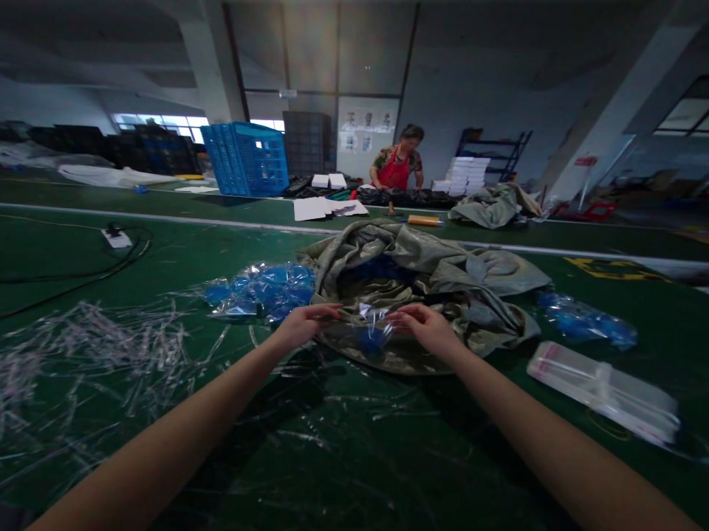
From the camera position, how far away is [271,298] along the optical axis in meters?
0.527

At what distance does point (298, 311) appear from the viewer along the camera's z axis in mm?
392

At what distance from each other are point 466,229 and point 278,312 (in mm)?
1228

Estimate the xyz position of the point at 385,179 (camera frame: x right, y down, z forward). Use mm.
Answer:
(302, -1122, 2285)

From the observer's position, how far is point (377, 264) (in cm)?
70.9

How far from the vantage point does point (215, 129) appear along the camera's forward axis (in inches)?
54.51

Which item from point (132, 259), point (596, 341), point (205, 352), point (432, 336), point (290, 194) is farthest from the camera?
point (290, 194)

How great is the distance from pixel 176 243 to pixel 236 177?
3.188 ft

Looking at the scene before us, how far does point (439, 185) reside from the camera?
2.072 meters

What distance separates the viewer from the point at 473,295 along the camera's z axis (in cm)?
51.4

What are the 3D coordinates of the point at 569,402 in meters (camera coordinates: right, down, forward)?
(0.346, 0.292, 0.363)

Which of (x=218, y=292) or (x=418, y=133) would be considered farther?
(x=418, y=133)

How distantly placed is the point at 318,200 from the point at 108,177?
1632mm

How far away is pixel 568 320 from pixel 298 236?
3.141ft

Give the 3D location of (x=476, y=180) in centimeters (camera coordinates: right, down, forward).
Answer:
(104.0, -96.3, 197.4)

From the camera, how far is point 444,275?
514 millimetres

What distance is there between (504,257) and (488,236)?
794mm

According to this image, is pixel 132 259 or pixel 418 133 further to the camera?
pixel 418 133

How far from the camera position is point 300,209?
1.322 meters

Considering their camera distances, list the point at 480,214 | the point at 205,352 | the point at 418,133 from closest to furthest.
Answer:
the point at 205,352, the point at 480,214, the point at 418,133

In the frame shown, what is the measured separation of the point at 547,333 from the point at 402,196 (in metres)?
1.508

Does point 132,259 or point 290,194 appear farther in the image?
point 290,194

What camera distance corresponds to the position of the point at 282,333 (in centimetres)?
34.5
